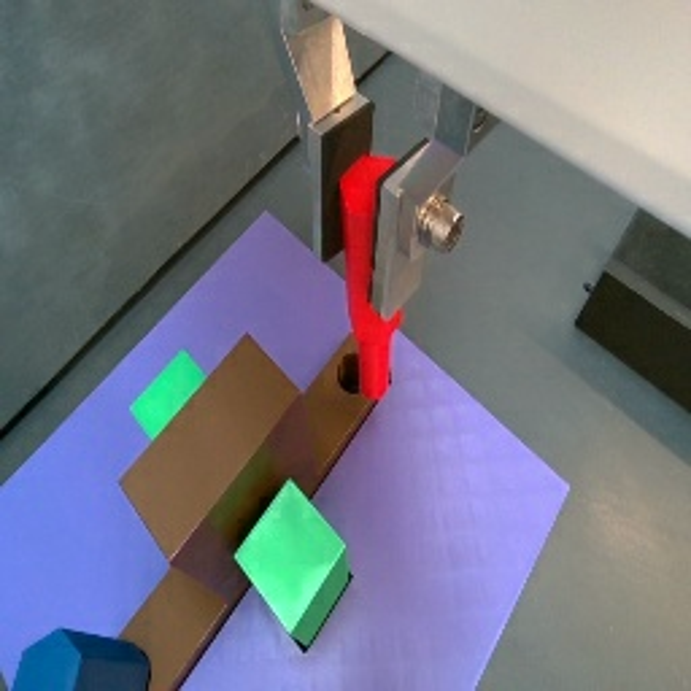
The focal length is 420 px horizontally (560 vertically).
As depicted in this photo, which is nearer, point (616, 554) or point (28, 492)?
point (28, 492)

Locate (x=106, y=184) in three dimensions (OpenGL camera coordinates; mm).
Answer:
(-177, 95, -323)

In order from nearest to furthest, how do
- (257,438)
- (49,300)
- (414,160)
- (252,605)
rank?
(414,160)
(257,438)
(252,605)
(49,300)

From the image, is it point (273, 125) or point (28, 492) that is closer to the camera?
point (28, 492)

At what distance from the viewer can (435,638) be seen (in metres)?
0.191

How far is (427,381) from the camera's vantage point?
0.795ft

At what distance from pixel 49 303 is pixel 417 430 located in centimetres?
27.3

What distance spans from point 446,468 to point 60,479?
209 millimetres

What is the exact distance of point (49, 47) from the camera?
299 mm

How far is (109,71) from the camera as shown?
319mm

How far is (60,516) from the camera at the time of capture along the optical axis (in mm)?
221

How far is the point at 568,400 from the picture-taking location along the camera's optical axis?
291 millimetres

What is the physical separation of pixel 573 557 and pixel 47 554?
11.52 inches

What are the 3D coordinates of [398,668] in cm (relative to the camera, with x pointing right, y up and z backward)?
(2.7, -10.7, -18.7)

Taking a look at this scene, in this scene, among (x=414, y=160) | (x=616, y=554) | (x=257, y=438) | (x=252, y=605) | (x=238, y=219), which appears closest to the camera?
(x=414, y=160)

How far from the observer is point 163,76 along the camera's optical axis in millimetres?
338

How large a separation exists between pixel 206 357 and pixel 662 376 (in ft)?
0.989

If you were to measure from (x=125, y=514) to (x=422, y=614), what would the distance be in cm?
15.5

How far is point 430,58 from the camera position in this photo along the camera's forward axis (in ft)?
0.236

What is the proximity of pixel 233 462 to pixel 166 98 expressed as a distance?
28.7cm

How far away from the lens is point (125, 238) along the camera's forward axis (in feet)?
1.091

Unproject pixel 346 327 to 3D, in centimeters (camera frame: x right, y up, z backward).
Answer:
(0.6, 0.9, -25.9)

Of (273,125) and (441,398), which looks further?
(273,125)
